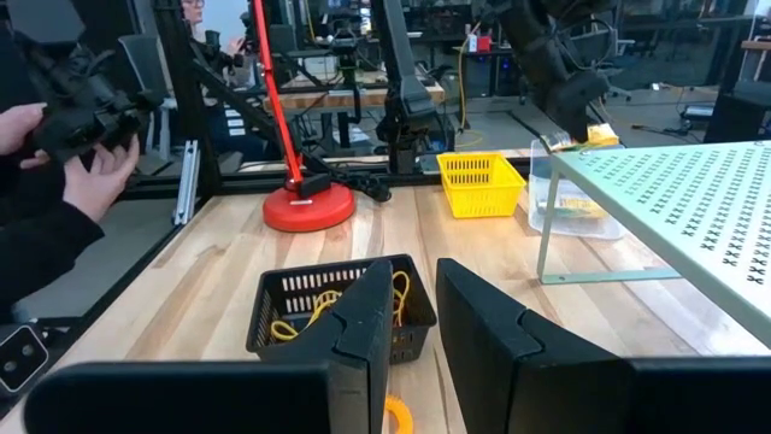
Project the fingertip-to-black basket at [290, 285] vector onto the approach axis: how long is it (cm)?
Answer: 26 cm
by how far is the black basket at [290, 285] above or below the gripper axis in the wrist cam image
(Unit: cm)
Answer: 15 cm down
Tell me the sideways offset of the black basket at [290, 285] relative to the end effector. (Unit: cm)
Answer: 11 cm left
